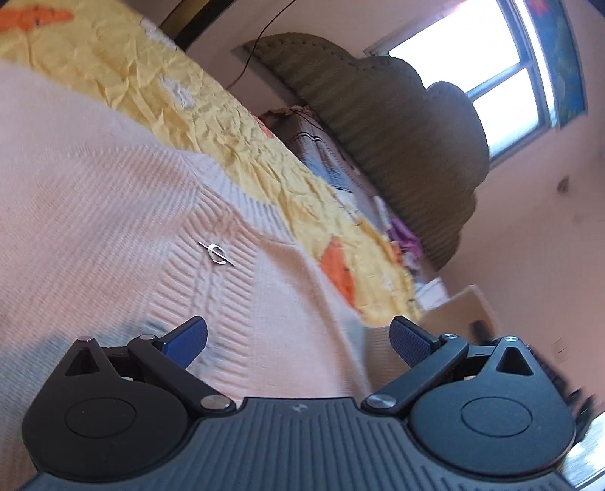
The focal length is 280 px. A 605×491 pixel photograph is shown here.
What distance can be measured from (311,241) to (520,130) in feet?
6.321

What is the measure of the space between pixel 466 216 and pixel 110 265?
2110mm

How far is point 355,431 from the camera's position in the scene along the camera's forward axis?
49mm

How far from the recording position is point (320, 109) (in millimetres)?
1197

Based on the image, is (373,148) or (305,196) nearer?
(305,196)

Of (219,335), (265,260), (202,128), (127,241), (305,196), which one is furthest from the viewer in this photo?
(305,196)

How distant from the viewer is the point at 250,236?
0.913ft

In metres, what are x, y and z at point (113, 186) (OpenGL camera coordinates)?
(-0.130, 0.046, -0.164)

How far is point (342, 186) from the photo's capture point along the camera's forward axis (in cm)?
82.5

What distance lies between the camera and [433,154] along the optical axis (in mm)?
1394

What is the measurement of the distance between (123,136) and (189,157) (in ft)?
0.224

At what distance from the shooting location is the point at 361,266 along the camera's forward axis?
0.542 meters

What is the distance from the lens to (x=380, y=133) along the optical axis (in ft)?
4.263

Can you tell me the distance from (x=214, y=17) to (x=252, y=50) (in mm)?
371

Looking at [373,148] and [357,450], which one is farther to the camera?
[373,148]

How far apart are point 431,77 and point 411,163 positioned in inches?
19.90

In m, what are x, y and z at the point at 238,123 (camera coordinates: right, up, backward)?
(-0.099, 0.213, -0.430)

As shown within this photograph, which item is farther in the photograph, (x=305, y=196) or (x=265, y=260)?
(x=305, y=196)

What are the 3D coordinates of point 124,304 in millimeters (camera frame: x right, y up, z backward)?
(-101, -31, -140)

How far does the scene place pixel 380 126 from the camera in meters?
1.269

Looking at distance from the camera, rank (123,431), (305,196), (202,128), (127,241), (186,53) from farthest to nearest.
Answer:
(186,53) > (305,196) > (202,128) > (127,241) > (123,431)

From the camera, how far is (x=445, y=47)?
101.7 centimetres

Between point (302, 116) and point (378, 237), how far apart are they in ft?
1.965
